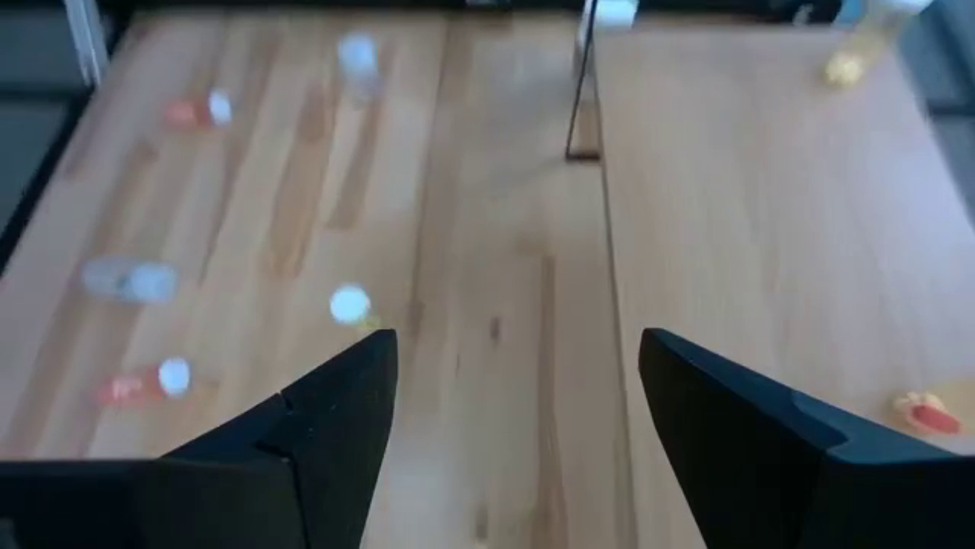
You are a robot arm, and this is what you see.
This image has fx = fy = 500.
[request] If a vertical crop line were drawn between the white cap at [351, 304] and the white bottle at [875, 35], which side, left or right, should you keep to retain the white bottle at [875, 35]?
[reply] Right.
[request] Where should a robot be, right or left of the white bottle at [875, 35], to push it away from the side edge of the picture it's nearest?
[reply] Right.
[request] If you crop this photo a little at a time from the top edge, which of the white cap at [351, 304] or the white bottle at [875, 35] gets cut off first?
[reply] The white bottle.
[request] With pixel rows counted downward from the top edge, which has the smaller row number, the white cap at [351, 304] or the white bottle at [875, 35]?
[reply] The white bottle.
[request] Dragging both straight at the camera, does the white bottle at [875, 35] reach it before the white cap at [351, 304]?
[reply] Yes.
